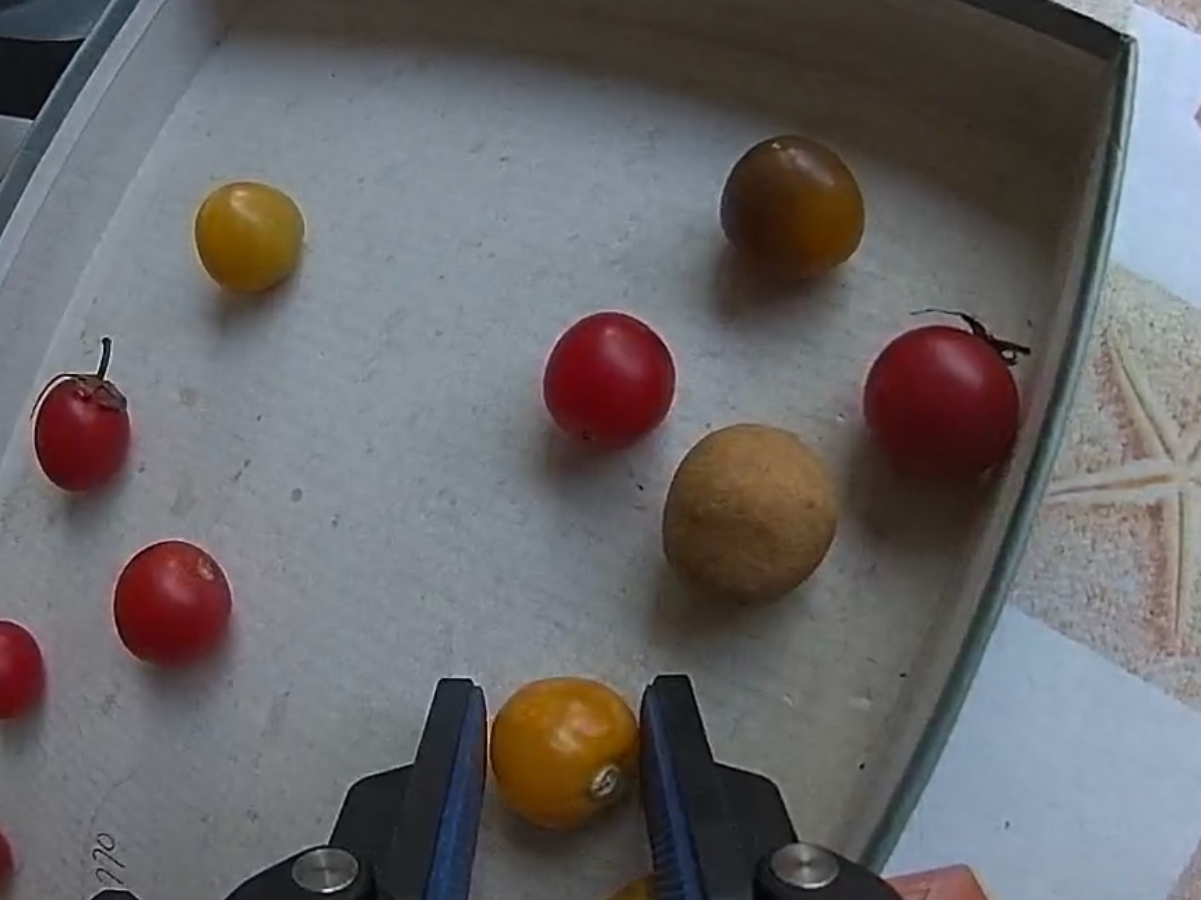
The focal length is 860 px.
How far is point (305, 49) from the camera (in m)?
0.180
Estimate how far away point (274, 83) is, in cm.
18.0
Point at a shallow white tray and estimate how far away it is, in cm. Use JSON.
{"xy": [504, 95], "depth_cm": 15.9}
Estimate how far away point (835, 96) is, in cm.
13.9
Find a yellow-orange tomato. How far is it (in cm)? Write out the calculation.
Pixel: (566, 737)
Opposite edges: (563, 678), (563, 828)
Size in the image = 828 − 678 = 150 px
Physical size ≈ 2.2 cm
Depth = focal length × physical size ÷ size in the image = 860 × 2.2 ÷ 150 = 12.6 cm
